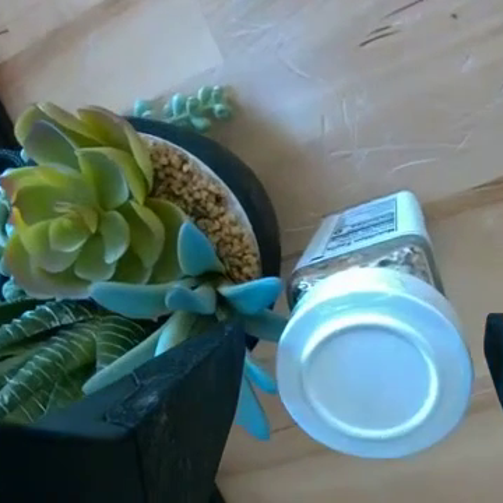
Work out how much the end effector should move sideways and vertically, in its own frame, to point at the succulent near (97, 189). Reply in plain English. In the gripper's own frame, pointing the fingers straight at the succulent near (97, 189) calls for a shift of 7.4 centimeters left and 2.9 centimeters up.
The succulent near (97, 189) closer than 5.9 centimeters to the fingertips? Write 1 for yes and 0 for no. 0
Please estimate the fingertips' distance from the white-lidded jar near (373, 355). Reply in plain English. The fingertips are 1.1 centimeters from the white-lidded jar near (373, 355).
